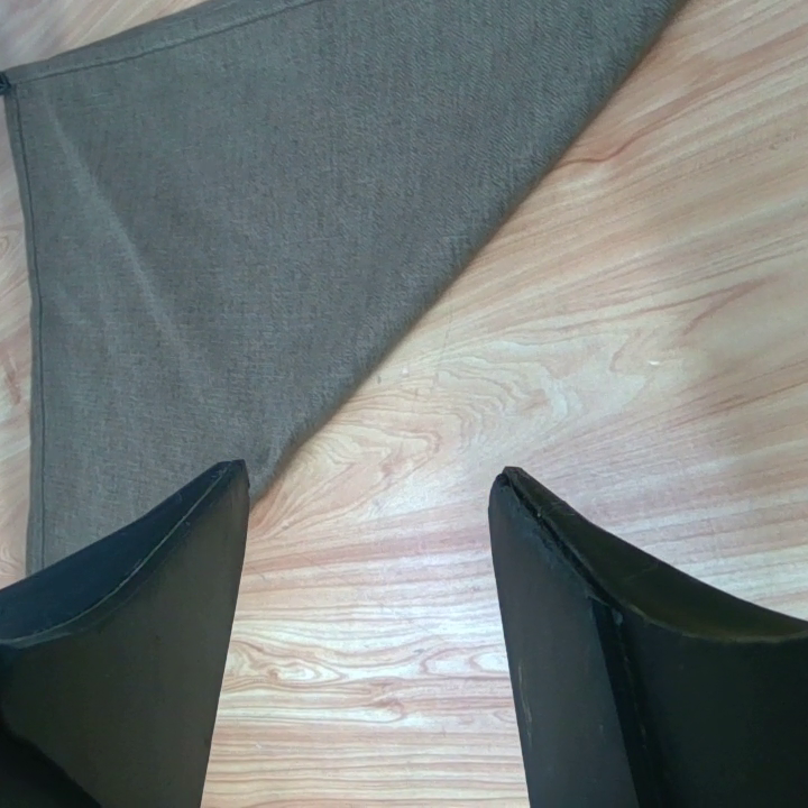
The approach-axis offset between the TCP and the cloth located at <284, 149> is 23.6 centimeters.
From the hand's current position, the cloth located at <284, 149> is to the left.
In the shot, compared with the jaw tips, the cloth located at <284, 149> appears higher.
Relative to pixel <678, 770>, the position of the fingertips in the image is higher.
